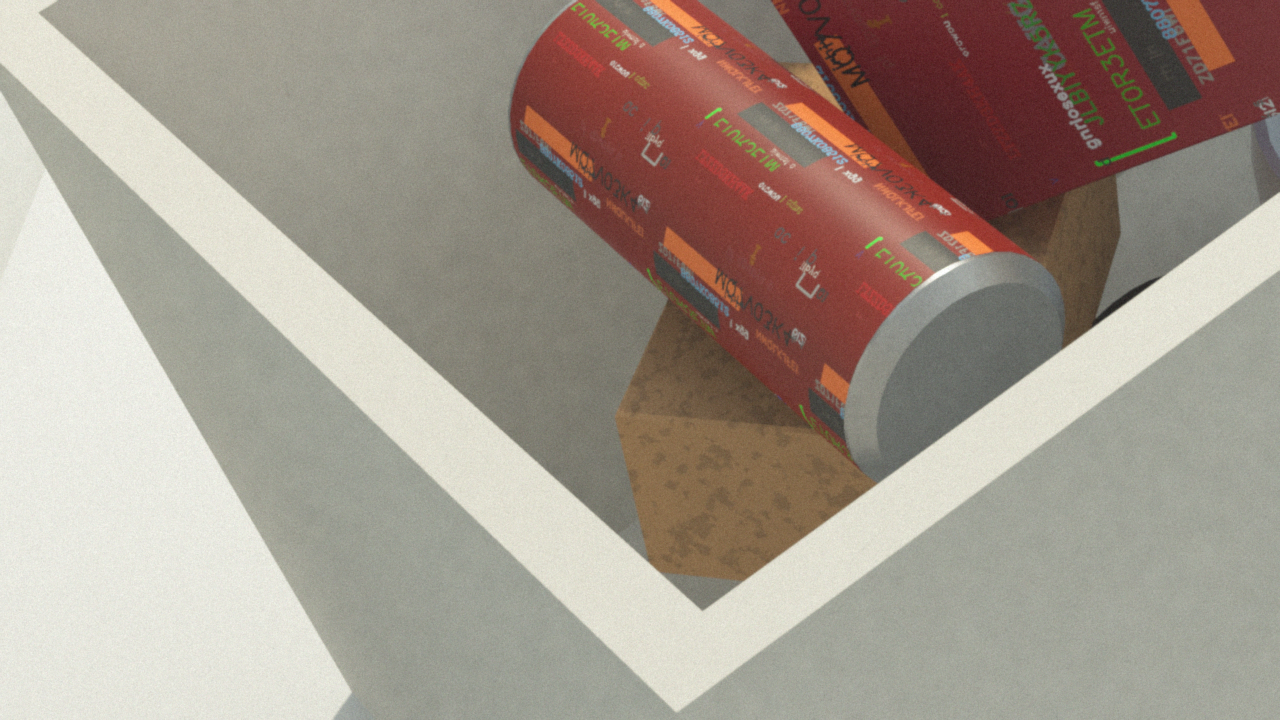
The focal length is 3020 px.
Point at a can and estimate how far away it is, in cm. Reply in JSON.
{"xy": [781, 225], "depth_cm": 59.1}
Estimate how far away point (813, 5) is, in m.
0.635
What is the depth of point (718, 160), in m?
0.607
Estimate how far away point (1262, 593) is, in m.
0.485
